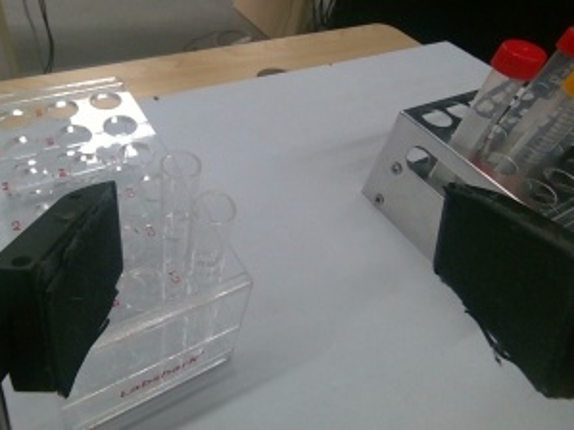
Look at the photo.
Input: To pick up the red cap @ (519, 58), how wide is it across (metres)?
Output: 0.020 m
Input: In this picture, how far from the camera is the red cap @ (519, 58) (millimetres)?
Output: 198 mm
